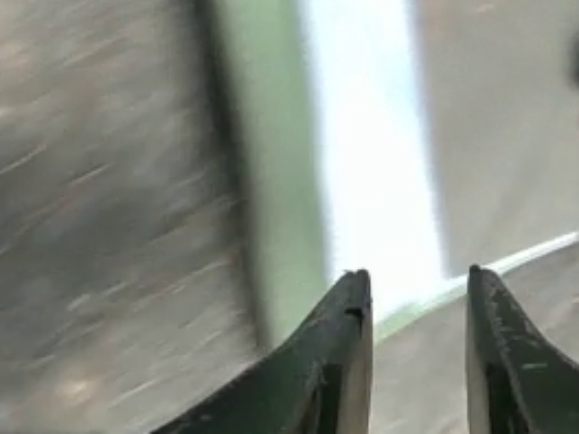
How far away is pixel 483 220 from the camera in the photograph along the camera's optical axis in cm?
19.0

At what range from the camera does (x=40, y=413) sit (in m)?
0.149

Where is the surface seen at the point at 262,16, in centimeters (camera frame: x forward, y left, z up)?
(14.7, 0.4, 3.4)

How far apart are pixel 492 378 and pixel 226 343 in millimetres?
78

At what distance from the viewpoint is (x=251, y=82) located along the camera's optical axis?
0.149 meters

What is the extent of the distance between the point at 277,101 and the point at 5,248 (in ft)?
0.164

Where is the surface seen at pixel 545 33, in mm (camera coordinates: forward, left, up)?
(179, -55, 40)

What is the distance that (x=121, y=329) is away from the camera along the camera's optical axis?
15.4 cm

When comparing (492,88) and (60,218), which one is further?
(492,88)

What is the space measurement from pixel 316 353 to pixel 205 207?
5.7cm

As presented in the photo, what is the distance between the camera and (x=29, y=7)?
13.2 cm

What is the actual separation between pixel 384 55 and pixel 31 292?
0.247 ft

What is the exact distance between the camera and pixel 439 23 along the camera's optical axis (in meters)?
0.167

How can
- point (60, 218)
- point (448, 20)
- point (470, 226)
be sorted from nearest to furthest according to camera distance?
point (60, 218) < point (448, 20) < point (470, 226)

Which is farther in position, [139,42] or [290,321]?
[290,321]

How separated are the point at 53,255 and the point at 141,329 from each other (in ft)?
0.071

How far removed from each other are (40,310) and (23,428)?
20 mm

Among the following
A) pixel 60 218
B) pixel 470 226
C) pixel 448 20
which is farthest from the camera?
pixel 470 226

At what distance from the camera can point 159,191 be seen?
151mm

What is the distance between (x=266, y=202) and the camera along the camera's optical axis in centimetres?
16.1

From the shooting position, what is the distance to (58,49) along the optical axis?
0.136 metres

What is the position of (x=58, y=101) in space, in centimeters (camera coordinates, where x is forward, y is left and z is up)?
(13.8, 3.5, 1.8)

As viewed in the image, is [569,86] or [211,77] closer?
[211,77]
